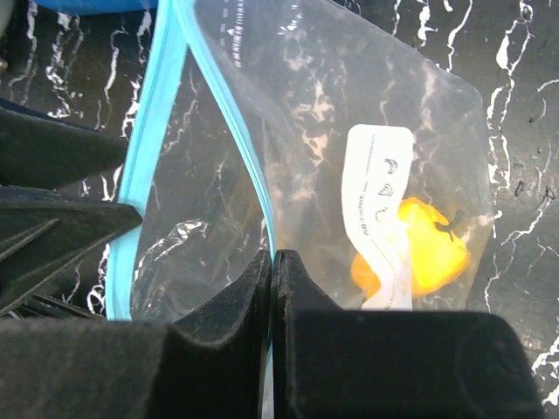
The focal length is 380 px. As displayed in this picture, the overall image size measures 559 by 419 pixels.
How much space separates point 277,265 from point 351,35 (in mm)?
294

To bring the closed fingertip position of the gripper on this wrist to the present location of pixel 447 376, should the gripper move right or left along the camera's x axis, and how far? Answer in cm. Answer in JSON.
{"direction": "right", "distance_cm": 1.6}

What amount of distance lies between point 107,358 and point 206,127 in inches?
15.46

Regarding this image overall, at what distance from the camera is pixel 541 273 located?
298 millimetres

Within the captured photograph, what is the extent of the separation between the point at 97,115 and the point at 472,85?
40.5cm

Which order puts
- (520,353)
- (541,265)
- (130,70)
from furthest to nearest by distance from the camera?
(130,70) → (541,265) → (520,353)

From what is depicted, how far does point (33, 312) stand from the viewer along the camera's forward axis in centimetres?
48.7

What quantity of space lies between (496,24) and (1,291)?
0.39 metres

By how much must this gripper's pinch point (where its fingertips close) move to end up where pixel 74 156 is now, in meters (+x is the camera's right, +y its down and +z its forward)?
(-0.121, -0.050, 0.082)

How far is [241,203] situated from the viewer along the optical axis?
392 millimetres

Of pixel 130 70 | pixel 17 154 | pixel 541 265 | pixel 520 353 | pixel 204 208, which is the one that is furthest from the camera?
pixel 130 70

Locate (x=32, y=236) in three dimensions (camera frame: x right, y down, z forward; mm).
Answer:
(-106, 12, 166)

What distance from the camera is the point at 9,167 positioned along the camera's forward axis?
22.2cm

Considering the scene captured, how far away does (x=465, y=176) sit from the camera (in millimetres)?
318

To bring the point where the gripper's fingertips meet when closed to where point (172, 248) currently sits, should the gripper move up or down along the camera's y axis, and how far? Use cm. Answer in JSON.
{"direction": "down", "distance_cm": 2.4}

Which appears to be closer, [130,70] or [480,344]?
[480,344]

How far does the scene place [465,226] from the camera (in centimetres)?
31.7

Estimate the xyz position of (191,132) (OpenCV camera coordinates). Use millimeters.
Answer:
(-94, -83, 413)

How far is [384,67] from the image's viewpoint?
1.122ft

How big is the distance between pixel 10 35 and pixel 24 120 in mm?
406

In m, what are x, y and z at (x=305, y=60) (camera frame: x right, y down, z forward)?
(0.025, -0.144, 0.367)

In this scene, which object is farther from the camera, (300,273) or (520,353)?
(300,273)

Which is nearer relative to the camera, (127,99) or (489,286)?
(489,286)

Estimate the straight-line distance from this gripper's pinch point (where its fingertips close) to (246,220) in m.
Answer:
0.24

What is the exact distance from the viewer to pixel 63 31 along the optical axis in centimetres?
47.5

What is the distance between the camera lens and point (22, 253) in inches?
6.77

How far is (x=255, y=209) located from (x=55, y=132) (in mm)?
201
